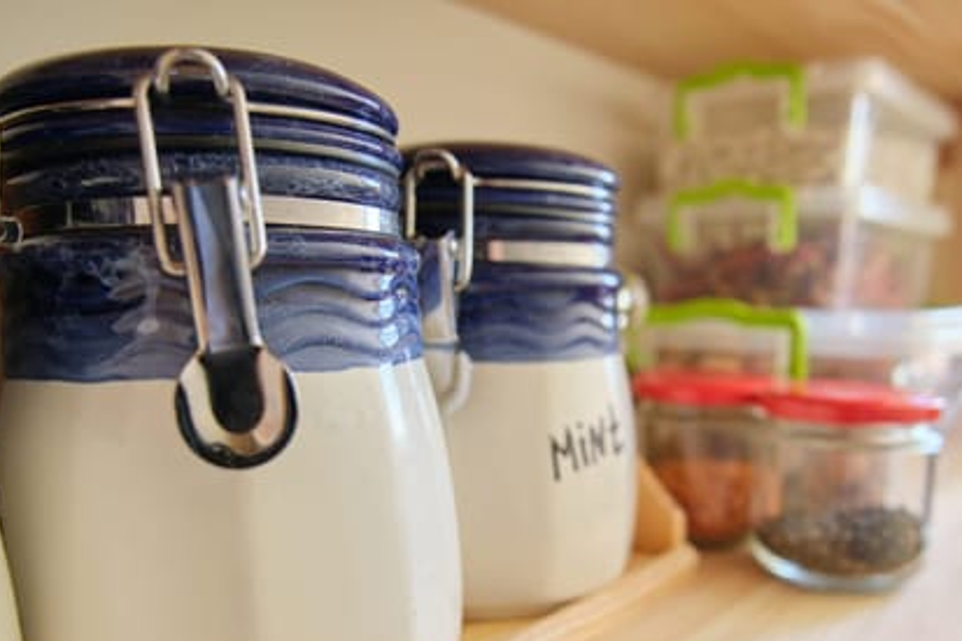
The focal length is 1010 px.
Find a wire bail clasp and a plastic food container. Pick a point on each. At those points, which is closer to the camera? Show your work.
Wire bail clasp: pixel (217, 283), depth ≈ 20.9 cm
Plastic food container: pixel (867, 355), depth ≈ 50.7 cm
Compare the depths: 20.9 < 50.7
Closer to the camera: wire bail clasp
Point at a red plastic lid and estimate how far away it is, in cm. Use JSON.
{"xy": [851, 404], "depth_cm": 39.3}
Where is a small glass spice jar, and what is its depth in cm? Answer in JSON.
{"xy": [849, 485], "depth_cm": 41.9}
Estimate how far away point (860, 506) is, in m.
0.415
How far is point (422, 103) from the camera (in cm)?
42.7
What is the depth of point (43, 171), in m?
0.231
